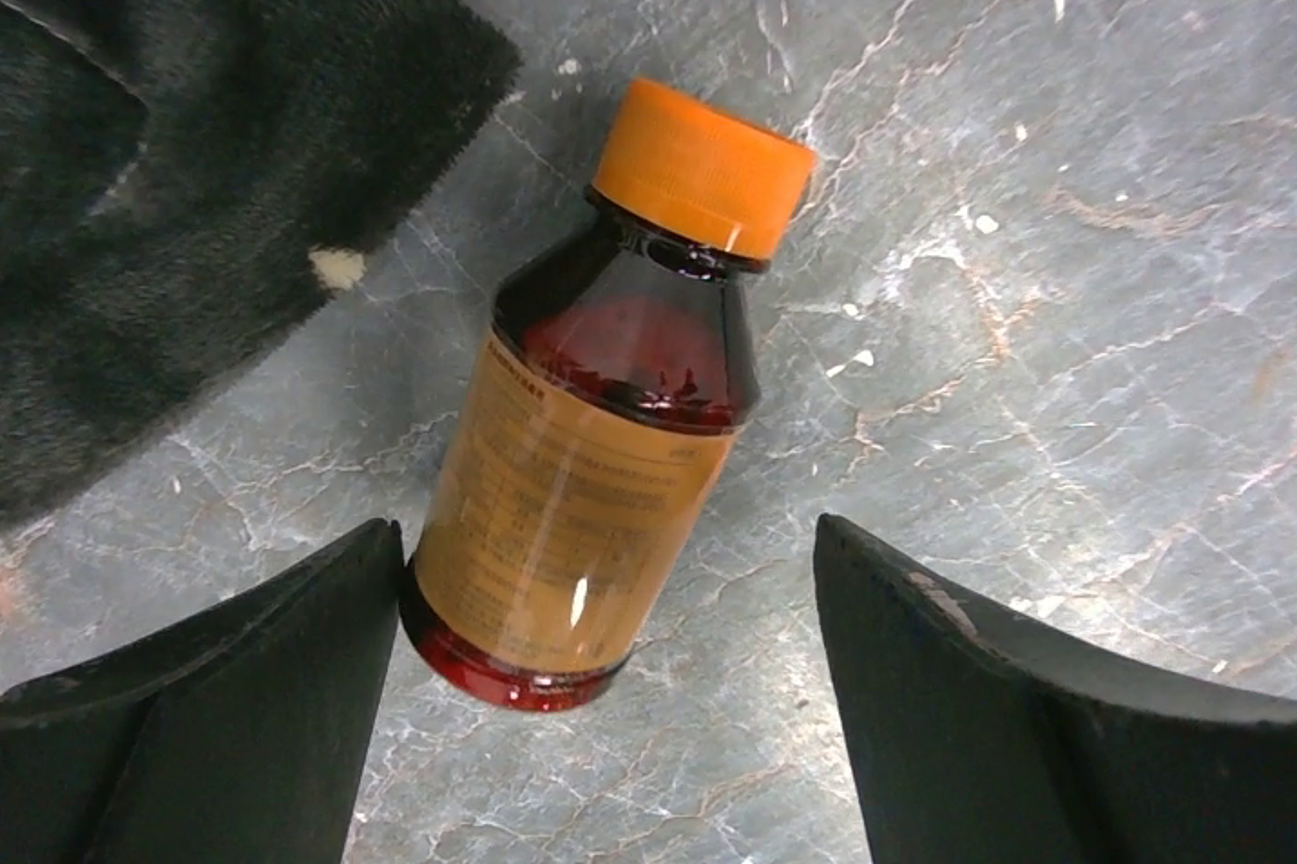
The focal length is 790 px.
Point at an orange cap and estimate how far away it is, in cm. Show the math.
Pixel: (701, 171)
Edges: (610, 134), (793, 212)
Apparent span = √((793 − 610)² + (212 − 134)²) = 199 px
Actual span ≈ 2.7 cm
Distance from the camera = focal length × actual span / apparent span = 790 × 2.7 / 199 = 10.7 cm
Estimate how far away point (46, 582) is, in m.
0.175
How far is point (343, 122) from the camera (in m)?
0.122
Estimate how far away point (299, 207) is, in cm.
12.9
